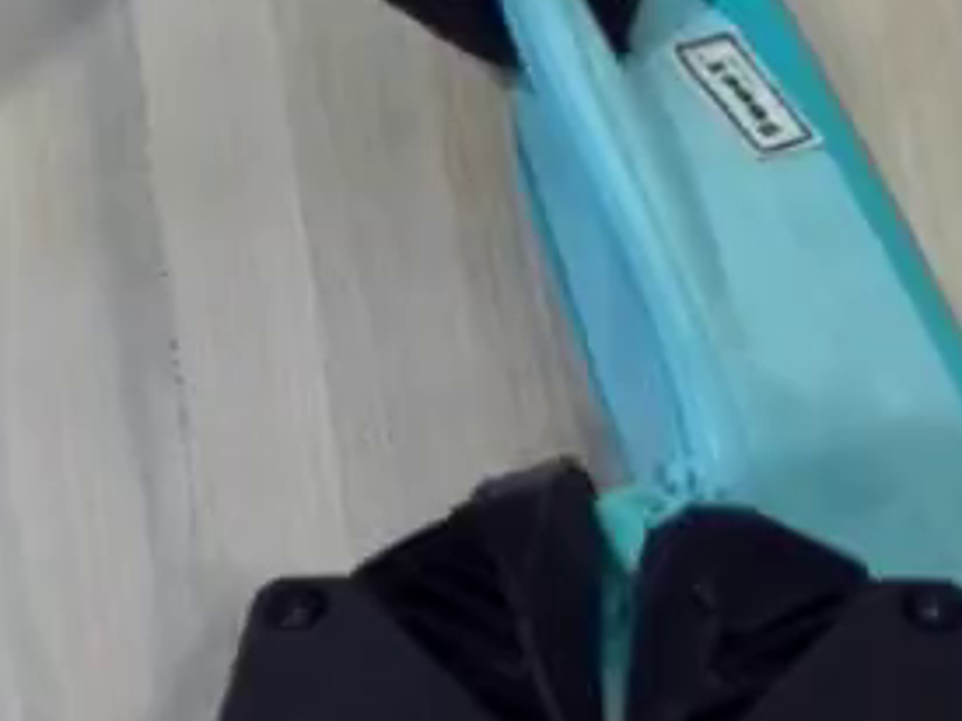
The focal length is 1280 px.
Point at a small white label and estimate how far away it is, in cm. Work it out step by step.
Location: (732, 78)
Opposite edges: (700, 40), (790, 148)
Size in the image = √((790 − 700)² + (148 − 40)²) = 141 px
Actual size ≈ 3.1 cm
Distance = focal length × actual size / size in the image = 1280 × 3.1 / 141 = 28.1 cm
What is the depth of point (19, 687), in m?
0.384
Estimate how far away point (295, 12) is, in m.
0.360
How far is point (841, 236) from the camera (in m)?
0.262
